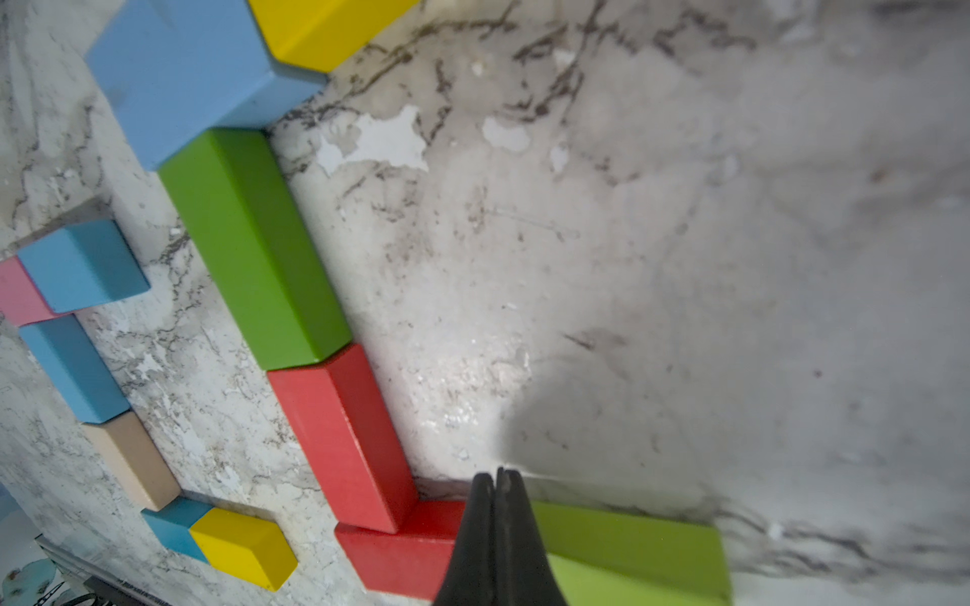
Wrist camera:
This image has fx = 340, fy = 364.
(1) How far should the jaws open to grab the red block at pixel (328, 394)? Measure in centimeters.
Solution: 3.2 centimetres
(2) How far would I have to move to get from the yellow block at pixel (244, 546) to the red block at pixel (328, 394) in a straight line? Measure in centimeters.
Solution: 14.1 centimetres
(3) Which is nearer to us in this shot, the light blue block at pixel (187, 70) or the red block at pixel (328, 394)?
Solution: the light blue block
